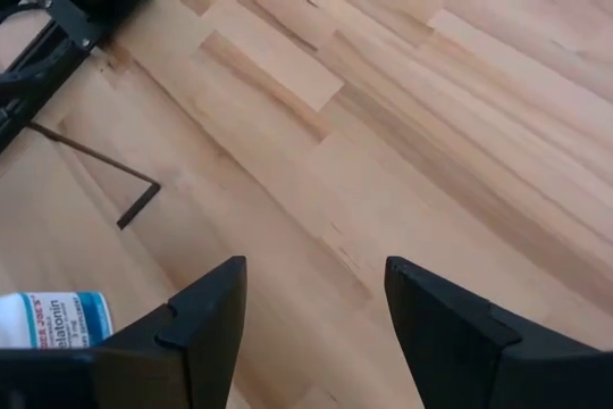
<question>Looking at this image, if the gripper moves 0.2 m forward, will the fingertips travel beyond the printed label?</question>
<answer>yes</answer>
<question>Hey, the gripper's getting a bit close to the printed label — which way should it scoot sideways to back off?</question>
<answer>right</answer>
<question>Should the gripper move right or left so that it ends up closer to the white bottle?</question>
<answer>left</answer>
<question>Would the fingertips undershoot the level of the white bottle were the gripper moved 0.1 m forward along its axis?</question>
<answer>no</answer>
